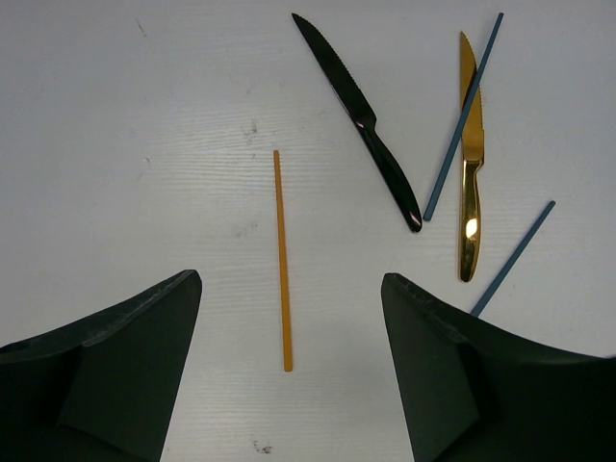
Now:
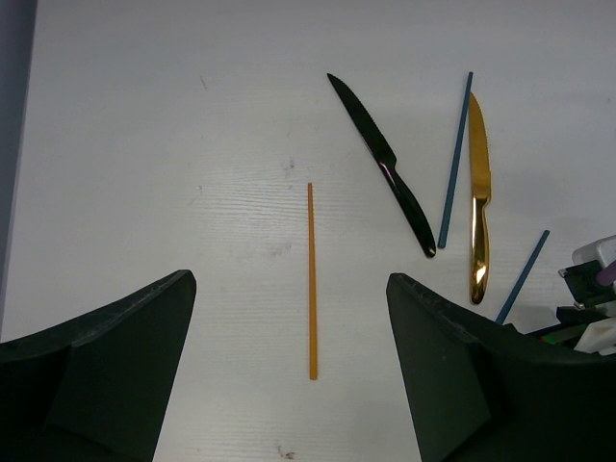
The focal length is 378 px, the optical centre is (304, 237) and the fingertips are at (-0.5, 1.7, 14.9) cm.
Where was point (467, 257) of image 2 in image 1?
[456, 230]
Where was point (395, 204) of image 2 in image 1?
[375, 172]
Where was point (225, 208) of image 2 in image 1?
[179, 183]
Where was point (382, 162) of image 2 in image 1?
[360, 122]
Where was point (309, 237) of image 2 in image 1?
[278, 214]
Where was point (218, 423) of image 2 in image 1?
[188, 422]
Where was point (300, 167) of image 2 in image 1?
[264, 132]
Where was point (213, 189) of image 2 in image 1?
[163, 161]
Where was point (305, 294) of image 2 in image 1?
[275, 279]
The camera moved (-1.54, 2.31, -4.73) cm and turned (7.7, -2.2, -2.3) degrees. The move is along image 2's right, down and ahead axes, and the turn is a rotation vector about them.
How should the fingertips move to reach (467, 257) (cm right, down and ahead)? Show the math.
Same point in image 1: (456, 230)
Lens distortion: small
Corrected for the turn = (456, 230) rotated by (-7.7, 2.2, 2.3) degrees = (474, 288)
Shift in y = 288 - 257 = 31 px
Pixels from centre = 288 - 237 = 51 px
Depth = (focal length * move down - pixels from centre * move ahead) / shift = (378 * 2.31 - 51 * (-4.73)) / 31 = (873.18 - (-241.23)) / 31 = 1114.41 / 31 = 35.9 cm
Right of the camera ≈ 15.6 cm
Down from the camera ≈ 1.9 cm
From the fingertips = (right, down, depth) - fingertips = (15.6, 1.9, 35.9) - (-0.5, 1.7, 14.9) = (16.1, 0.2, 21.0) cm
If I closed now, would that point be between the fingertips? no
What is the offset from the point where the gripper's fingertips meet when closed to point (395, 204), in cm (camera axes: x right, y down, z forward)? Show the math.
Same point in image 1: (375, 172)
Lens distortion: small
Corrected for the turn = (375, 172) rotated by (-7.7, 2.2, 2.3) degrees = (391, 226)
Shift in y = 226 - 204 = 22 px
Pixels from centre = 226 - 237 = -11 px
Depth = (focal length * move down - pixels from centre * move ahead) / shift = (378 * 2.31 - (-11) * (-4.73)) / 22 = (873.18 - 52.03) / 22 = 821.15 / 22 = 37.3 cm
Right of the camera = (x - centre x) * depth / focal length = (395 - 304) * 37.3 / 378 = 9.0 cm
Down from the camera = (y - centre y) * depth / focal length = (204 - 237) * 37.3 / 378 = -3.3 cm
From the fingertips = (right, down, depth) - fingertips = (9.0, -3.3, 37.3) - (-0.5, 1.7, 14.9) = (9.5, -5.0, 22.4) cm
If I closed now, would that point be between the fingertips? no
